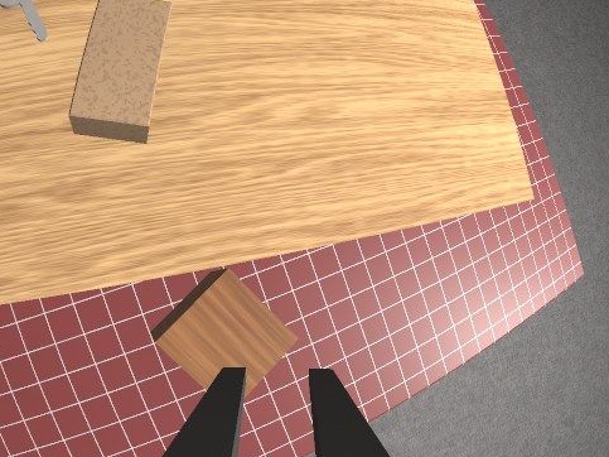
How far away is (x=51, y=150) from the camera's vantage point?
19.6 cm

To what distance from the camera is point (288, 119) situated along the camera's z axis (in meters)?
0.245

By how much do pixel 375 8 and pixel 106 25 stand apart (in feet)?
0.580

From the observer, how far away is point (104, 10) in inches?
7.36

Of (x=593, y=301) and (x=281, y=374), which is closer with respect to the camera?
(x=281, y=374)

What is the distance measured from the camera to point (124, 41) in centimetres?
18.9

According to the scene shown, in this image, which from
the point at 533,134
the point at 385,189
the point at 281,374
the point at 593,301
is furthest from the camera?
the point at 593,301

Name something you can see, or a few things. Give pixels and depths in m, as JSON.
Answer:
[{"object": "block", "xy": [223, 331], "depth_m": 0.177}, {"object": "box", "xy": [120, 68], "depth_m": 0.188}]

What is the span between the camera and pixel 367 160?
0.261 m

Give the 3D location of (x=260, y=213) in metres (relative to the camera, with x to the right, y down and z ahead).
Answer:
(-0.022, -0.007, 0.232)

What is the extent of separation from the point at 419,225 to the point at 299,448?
5.68 inches

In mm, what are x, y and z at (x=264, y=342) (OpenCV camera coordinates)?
(-16, 46, 183)

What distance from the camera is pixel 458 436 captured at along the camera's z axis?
1.340m

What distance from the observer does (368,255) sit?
0.253m

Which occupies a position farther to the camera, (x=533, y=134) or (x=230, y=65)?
(x=533, y=134)

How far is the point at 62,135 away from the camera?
0.653 ft

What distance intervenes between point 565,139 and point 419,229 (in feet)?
6.081

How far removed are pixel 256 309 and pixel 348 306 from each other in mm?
76
